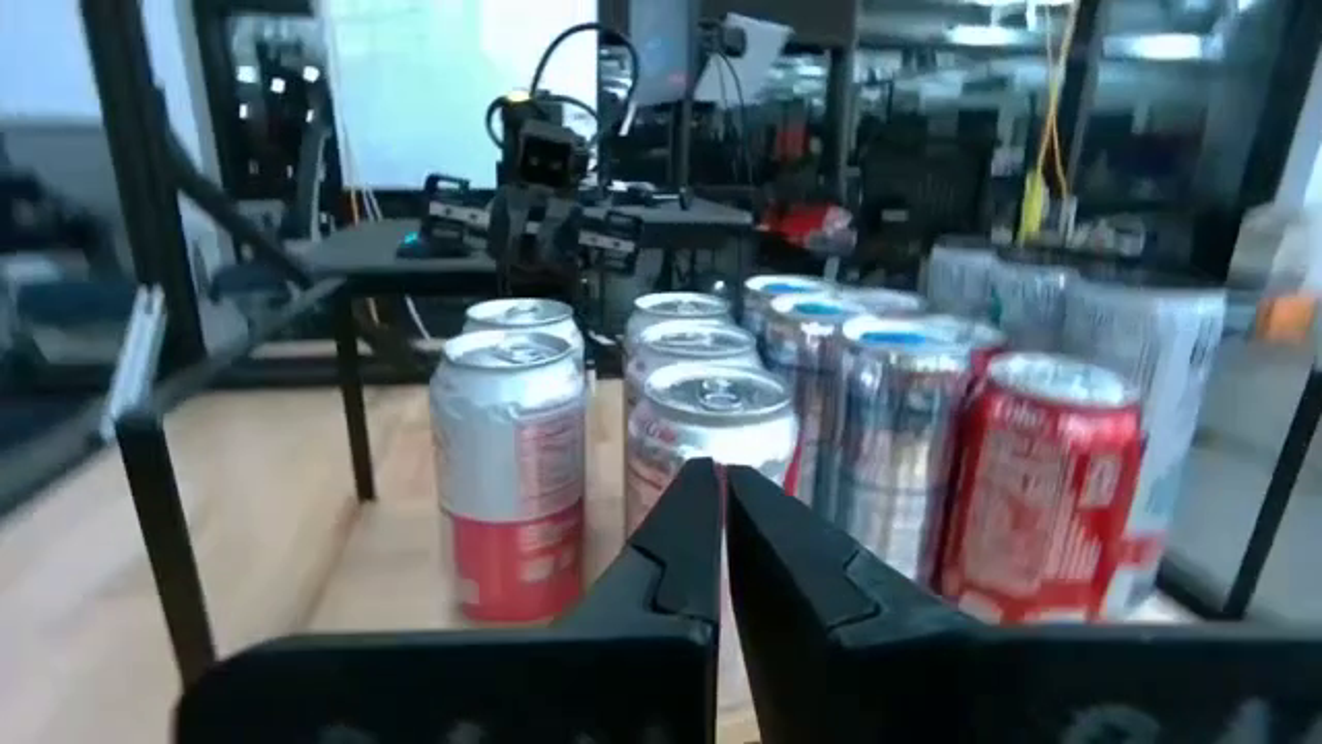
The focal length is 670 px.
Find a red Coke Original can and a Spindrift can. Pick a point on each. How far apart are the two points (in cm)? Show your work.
Red Coke Original can: pixel (1040, 565), depth ≈ 25.5 cm
Spindrift can: pixel (905, 362), depth ≈ 25.4 cm
Offset across the image ≈ 9.4 cm
Depth offset = 25.5 − 25.4 = 0.1 cm
Distance = √(offset across the image² + depth offset²) = √(9.4² + 0.1²) = 9.4 cm
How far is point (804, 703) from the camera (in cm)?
6.6
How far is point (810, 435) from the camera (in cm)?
31.3
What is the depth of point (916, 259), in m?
2.581
